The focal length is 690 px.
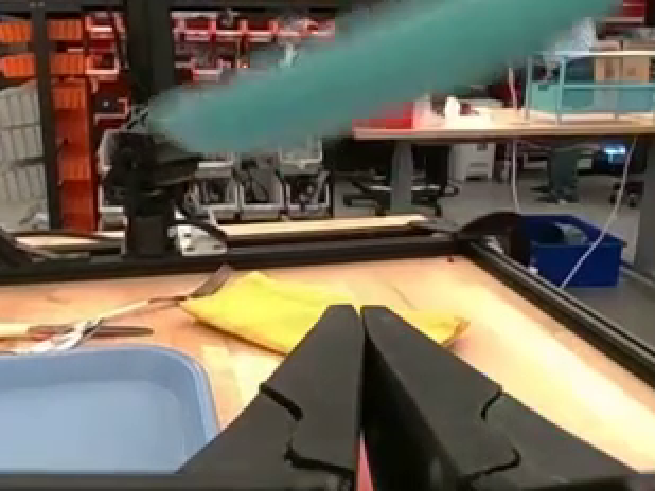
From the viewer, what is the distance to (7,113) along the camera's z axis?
2283 mm

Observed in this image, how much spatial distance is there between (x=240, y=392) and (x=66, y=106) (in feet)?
6.449

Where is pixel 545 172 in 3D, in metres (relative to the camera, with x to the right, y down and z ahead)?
(1.217, -0.415, 3.901)

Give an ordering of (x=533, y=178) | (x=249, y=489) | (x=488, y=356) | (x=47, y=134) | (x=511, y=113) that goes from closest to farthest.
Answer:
(x=249, y=489), (x=488, y=356), (x=47, y=134), (x=511, y=113), (x=533, y=178)

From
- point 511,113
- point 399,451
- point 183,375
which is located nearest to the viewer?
point 399,451

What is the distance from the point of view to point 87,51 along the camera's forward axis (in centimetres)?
218.4

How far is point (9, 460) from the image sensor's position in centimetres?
41.8

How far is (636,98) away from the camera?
2678 mm

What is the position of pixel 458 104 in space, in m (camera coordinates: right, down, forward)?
(0.504, -0.548, 2.664)

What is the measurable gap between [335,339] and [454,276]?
68.5 cm

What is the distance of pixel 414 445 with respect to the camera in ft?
0.234

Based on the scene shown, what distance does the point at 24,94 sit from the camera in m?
2.260

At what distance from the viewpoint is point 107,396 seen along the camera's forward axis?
49.2cm

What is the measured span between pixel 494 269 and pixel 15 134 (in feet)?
6.672

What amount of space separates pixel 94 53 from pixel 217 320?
72.90 inches

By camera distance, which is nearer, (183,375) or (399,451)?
(399,451)

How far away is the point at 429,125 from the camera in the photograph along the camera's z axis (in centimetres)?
235.6

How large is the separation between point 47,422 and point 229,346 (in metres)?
0.171

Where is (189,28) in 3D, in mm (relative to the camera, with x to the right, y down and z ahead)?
(-438, -688, 2113)

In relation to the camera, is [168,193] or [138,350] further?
[168,193]

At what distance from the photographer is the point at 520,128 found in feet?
8.026

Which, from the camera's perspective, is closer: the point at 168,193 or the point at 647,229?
the point at 168,193

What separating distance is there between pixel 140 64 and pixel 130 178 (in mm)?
122
